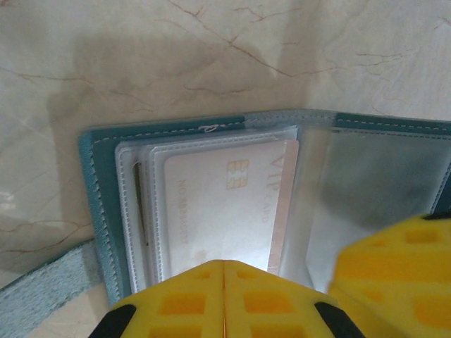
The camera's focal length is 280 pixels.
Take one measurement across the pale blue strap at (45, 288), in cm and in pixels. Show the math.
Actual span ≈ 1.6 cm
Edge pixels: (34, 270), (58, 308)
Span in the image = sqrt((58 - 34)^2 + (308 - 270)^2) = 45 px
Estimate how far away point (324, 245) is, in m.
0.131
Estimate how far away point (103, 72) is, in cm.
8.1
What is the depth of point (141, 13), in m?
0.079
